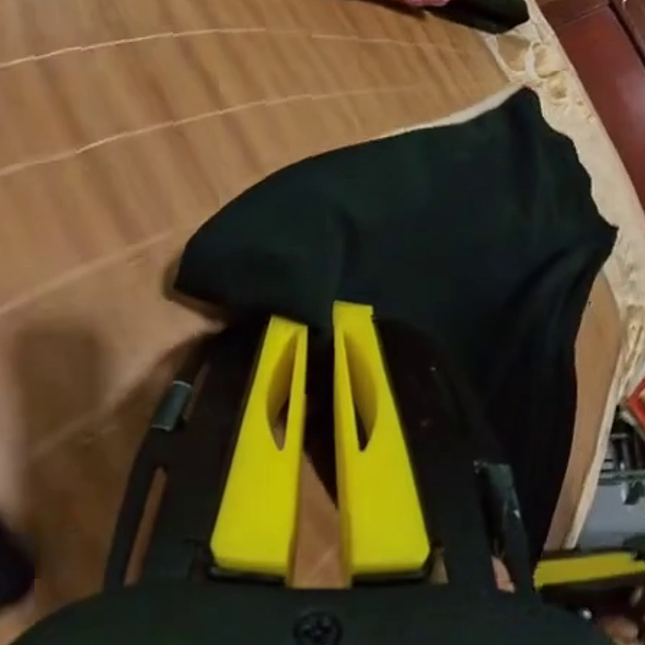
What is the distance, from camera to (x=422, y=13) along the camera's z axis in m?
0.543

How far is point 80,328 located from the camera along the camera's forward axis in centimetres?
18.2

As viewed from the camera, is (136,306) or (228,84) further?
(228,84)

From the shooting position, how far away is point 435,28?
55.6 cm

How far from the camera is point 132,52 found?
0.220m

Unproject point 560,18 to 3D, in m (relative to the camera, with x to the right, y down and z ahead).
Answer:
(0.591, -0.744, 0.725)

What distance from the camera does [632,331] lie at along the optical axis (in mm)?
810

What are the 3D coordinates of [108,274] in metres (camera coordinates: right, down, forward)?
(-0.113, -0.025, 0.196)

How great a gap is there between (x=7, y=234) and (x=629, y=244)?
1087 mm

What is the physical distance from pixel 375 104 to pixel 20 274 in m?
0.355

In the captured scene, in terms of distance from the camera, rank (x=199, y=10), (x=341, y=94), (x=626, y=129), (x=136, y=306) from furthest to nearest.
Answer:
(x=626, y=129)
(x=341, y=94)
(x=199, y=10)
(x=136, y=306)

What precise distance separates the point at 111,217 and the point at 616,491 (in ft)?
4.514

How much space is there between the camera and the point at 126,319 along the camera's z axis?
0.648 feet

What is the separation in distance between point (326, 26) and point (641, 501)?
137.1cm

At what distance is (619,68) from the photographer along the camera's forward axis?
0.716 metres

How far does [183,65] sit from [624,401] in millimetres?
1136

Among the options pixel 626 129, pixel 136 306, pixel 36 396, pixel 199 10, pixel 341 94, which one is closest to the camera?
pixel 36 396

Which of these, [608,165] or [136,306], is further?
[608,165]

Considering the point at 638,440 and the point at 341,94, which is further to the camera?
the point at 638,440

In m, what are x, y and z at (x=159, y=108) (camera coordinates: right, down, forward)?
(-0.106, -0.138, 0.229)

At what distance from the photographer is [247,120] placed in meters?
0.271

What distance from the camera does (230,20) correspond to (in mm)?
278

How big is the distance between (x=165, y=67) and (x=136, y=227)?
4.95 inches
